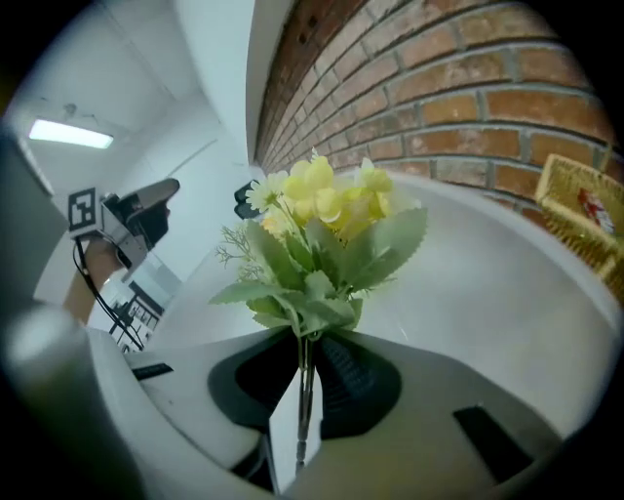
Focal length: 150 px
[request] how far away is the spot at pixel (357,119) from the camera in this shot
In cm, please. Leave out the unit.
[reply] 31.0
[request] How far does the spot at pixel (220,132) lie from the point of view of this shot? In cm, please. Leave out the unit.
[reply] 175.7
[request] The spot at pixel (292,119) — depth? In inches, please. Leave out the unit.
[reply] 21.6
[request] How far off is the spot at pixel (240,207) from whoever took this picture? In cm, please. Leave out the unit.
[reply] 154.8
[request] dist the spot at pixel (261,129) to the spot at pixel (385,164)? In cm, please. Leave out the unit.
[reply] 109.5
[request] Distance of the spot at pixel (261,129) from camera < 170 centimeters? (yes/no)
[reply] Yes
